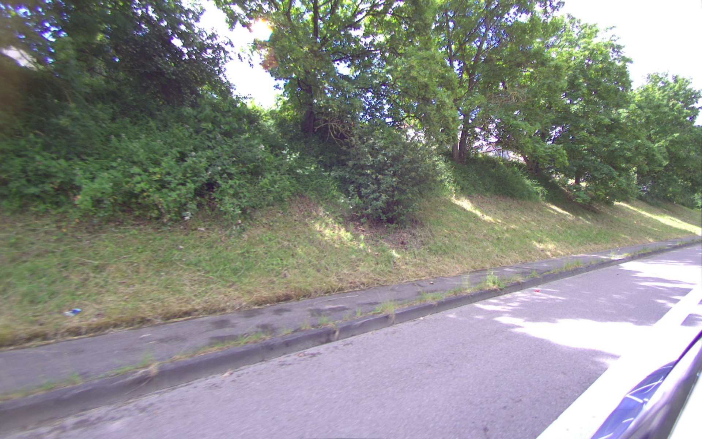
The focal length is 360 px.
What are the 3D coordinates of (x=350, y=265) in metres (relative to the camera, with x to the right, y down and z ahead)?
(0.10, 1.01, 7.65)

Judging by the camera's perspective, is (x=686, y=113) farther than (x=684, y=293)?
Yes

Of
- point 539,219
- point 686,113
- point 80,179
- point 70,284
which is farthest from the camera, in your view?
point 686,113

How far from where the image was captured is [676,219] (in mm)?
35059

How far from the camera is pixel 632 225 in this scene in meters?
23.5

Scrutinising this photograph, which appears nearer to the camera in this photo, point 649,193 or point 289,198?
point 289,198

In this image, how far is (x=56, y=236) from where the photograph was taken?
564 centimetres

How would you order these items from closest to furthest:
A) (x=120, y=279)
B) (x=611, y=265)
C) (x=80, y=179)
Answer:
1. (x=120, y=279)
2. (x=80, y=179)
3. (x=611, y=265)

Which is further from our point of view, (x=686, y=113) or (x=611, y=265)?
(x=686, y=113)

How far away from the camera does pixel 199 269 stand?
6074 millimetres

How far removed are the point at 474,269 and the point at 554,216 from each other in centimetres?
1280

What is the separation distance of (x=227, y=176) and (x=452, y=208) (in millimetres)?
9212

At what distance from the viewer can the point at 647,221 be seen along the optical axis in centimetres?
2874

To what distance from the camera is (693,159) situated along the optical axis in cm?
4066

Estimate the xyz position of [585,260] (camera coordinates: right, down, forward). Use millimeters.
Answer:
(6851, 1245, 10409)

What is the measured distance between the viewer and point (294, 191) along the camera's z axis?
10.2 metres

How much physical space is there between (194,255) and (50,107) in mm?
4210

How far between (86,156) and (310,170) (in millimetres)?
5590

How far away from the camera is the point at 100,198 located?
6503 mm

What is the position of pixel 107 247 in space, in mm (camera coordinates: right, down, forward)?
(-3846, 497, 5837)

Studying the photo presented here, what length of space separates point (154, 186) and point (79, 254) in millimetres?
1744

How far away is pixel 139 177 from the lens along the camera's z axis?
6.47 metres

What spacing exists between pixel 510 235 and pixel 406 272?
6878 millimetres
